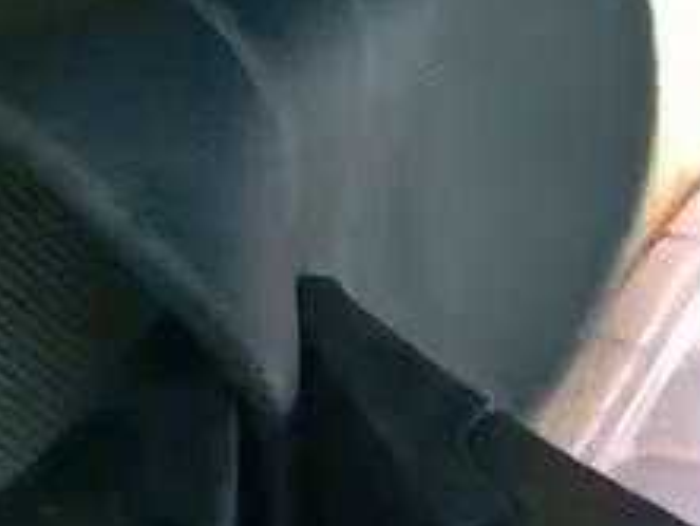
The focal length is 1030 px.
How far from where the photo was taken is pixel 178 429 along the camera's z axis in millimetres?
71

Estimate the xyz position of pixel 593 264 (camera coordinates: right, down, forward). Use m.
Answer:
(0.044, 0.000, 0.202)

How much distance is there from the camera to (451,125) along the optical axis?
0.172m

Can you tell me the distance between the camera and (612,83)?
0.192 m

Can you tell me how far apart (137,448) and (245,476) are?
0.012 m

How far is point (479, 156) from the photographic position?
0.583 ft

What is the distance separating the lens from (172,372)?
3.17 inches

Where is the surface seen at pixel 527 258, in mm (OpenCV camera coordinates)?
(30, -1, 191)

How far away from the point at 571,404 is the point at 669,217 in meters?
0.045

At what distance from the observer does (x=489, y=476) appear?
0.227 ft

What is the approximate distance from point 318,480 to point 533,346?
0.112 meters

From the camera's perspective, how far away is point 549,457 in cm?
7.3

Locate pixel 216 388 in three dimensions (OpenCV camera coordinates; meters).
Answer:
(-0.010, 0.009, 0.079)

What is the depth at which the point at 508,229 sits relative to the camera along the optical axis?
0.186 m

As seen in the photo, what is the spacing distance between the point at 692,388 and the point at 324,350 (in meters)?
0.134

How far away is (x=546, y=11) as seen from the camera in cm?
17.8

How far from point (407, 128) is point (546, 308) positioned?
0.051 meters

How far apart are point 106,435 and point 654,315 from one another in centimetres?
16.1
